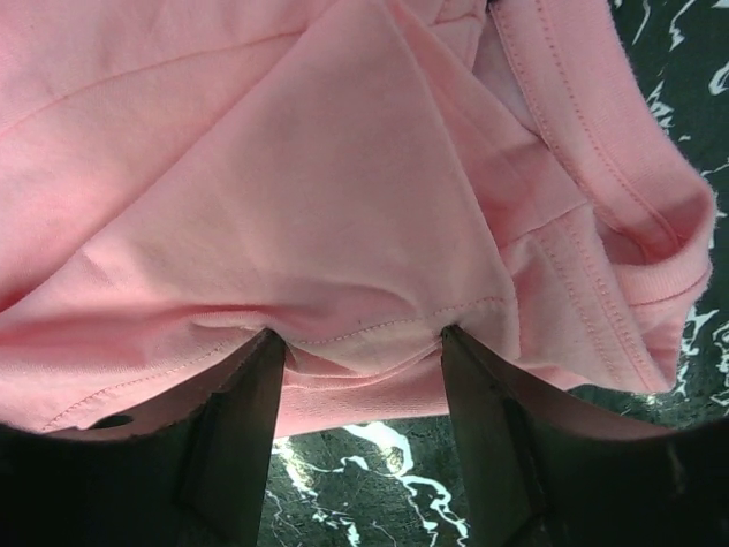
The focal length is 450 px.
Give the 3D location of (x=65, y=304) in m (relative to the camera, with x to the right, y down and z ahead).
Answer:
(-0.090, 0.009, 0.135)

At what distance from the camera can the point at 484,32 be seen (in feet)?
0.339

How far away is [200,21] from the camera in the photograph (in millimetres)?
104

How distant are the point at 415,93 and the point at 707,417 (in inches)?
6.39

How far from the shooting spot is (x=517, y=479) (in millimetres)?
77

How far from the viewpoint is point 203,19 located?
4.10 inches

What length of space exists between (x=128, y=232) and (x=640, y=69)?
0.136 meters

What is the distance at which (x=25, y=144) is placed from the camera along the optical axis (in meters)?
0.119

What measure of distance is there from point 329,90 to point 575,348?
0.099 m

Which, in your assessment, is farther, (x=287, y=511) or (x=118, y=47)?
(x=287, y=511)

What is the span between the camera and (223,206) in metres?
0.120

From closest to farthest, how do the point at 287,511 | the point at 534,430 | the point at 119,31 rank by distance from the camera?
the point at 534,430
the point at 119,31
the point at 287,511

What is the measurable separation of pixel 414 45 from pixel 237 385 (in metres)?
0.085

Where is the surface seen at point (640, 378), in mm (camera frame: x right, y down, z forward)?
(82, 31, 132)

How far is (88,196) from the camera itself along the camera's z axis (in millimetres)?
126

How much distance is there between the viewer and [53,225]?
0.131 metres

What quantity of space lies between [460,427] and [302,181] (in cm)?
7.8

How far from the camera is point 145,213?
121 mm

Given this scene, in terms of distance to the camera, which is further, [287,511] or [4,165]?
[287,511]

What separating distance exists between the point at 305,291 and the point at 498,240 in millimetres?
56

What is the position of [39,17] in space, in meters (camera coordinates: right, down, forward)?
(-0.076, -0.059, 0.105)

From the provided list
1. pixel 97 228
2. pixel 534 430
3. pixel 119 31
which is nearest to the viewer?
pixel 534 430

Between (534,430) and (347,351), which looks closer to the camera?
(534,430)
